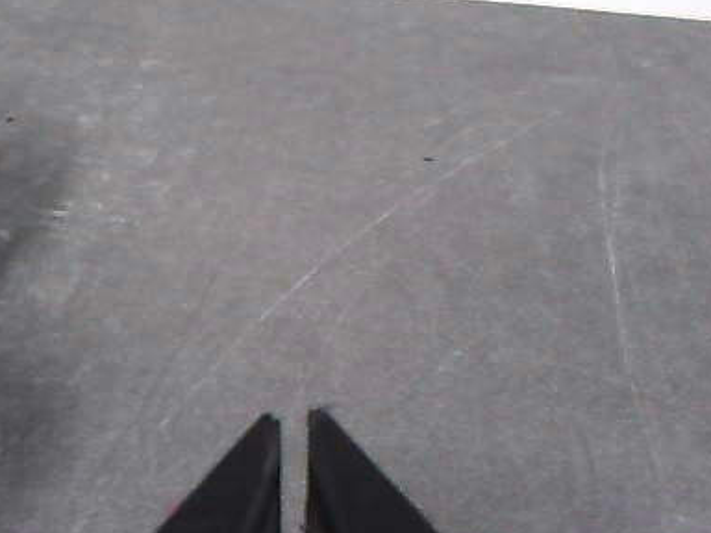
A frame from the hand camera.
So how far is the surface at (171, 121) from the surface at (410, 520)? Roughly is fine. approx. 39 centimetres
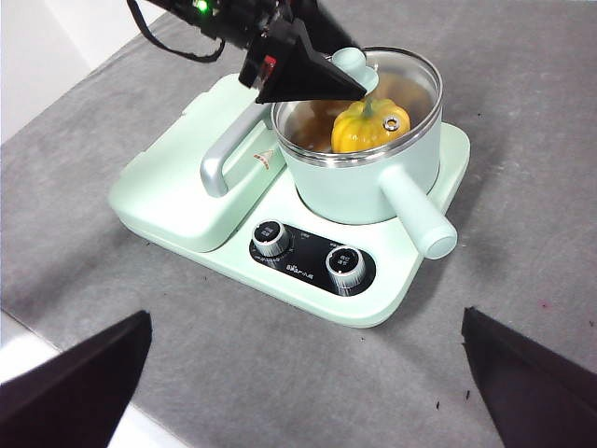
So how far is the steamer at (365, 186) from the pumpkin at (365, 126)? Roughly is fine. approx. 8 centimetres
